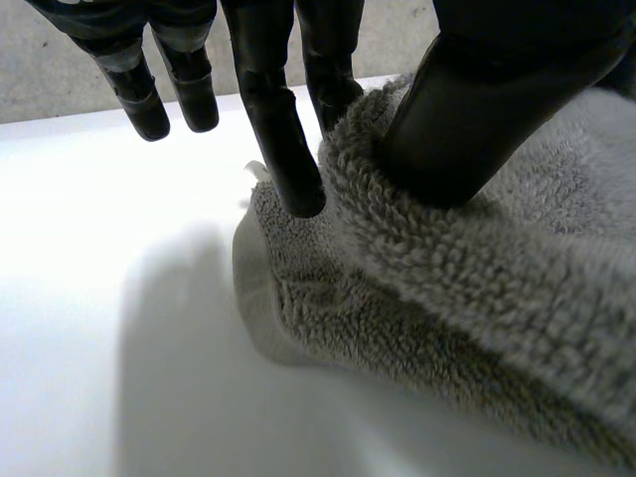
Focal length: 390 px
<question>Estimate the camera's range to pixel (44,116). Report lengths in cm.</question>
<answer>roughly 59.8 cm</answer>
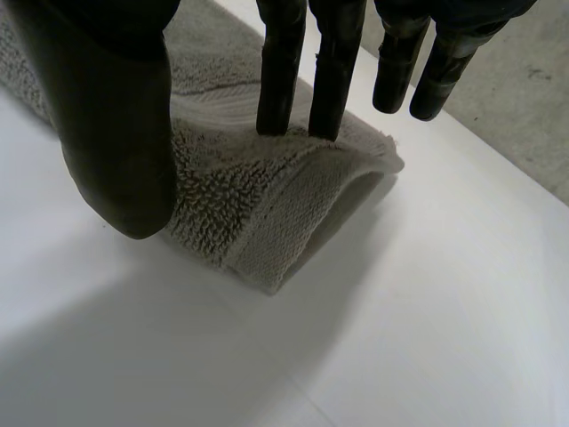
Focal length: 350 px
<question>Estimate the camera's range to pixel (375,70). Report lengths in cm.</question>
<answer>roughly 53.7 cm</answer>
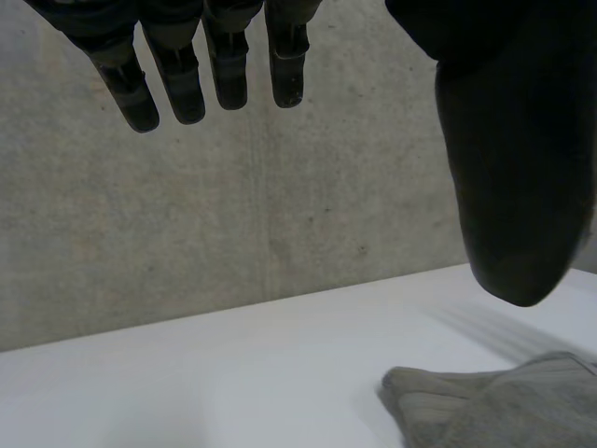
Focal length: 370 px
<question>Estimate the camera's range to pixel (166,328). Report lengths in cm.</question>
<answer>roughly 63.2 cm</answer>
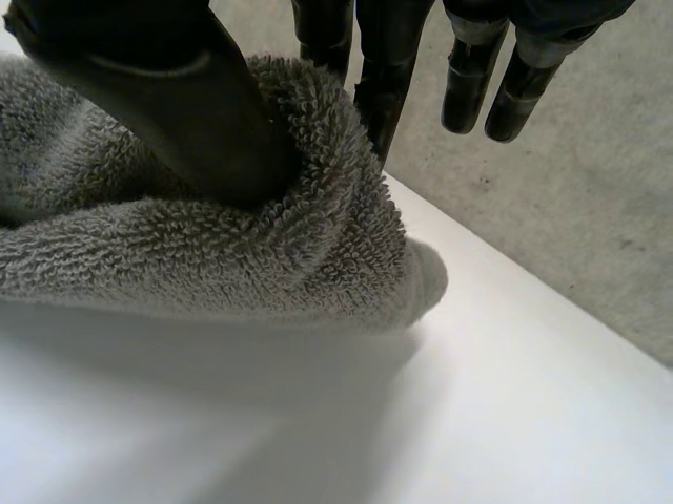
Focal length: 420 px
<question>Estimate the camera's range to pixel (611,285). Report lengths in cm.</question>
<answer>roughly 56.6 cm</answer>
